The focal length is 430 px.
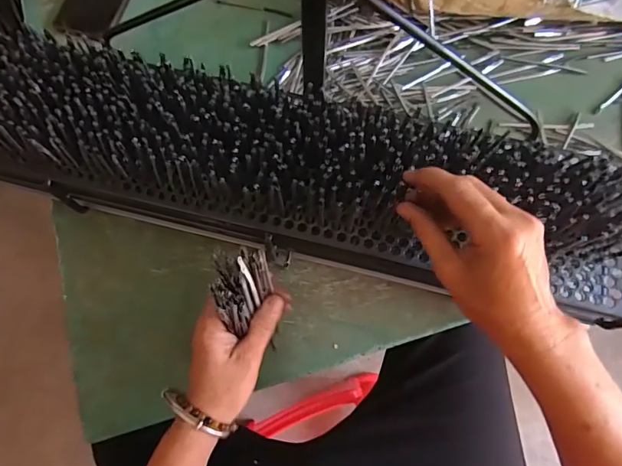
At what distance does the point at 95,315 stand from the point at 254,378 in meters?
0.185

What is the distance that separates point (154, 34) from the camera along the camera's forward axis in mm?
538

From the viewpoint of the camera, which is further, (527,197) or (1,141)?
(1,141)

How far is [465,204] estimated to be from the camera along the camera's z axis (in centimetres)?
26.4

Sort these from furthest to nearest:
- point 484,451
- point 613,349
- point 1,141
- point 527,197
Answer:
point 613,349, point 484,451, point 1,141, point 527,197

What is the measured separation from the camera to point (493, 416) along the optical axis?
1.555ft

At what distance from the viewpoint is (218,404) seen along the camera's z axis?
0.332 m

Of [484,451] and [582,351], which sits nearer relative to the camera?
[582,351]

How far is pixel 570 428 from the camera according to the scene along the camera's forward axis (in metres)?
0.271

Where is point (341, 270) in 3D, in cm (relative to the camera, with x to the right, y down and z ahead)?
(3.1, 3.9, 44.9)

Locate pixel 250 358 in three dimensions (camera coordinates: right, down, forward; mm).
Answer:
(-50, 101, 348)

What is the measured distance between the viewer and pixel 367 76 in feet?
1.664

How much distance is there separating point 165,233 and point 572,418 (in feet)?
1.276

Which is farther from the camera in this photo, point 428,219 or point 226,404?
point 226,404

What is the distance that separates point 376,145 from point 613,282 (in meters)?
0.228

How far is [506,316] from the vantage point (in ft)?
0.885

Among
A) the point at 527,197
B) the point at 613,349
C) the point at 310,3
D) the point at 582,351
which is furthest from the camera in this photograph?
the point at 613,349

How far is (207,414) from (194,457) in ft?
0.117

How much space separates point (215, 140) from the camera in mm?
351

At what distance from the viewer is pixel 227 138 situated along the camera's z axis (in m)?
0.353

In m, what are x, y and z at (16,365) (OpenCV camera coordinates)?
(-0.699, 0.314, 1.002)

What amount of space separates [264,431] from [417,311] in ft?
1.811

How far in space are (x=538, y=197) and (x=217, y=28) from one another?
1.443 ft
